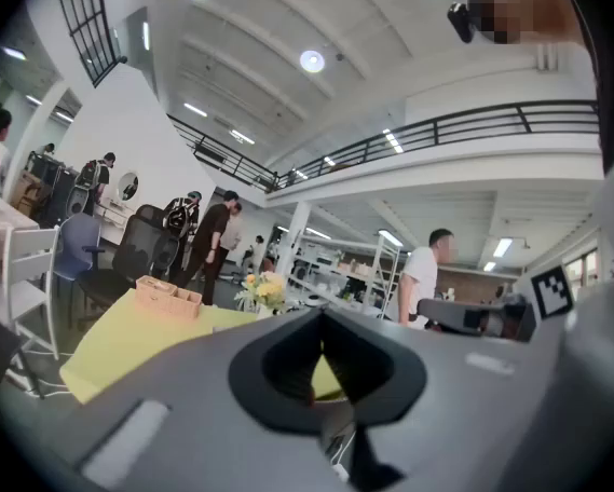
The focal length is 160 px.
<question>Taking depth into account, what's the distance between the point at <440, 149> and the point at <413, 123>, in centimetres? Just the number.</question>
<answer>137</answer>
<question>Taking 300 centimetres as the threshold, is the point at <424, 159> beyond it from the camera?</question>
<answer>No.</answer>
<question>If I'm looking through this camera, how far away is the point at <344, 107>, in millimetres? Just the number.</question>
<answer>3959</answer>
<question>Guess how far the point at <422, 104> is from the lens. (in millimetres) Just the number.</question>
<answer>2312</answer>
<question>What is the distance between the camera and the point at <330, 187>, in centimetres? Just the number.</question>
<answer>320</answer>
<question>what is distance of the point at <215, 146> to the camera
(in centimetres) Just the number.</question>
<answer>470</answer>
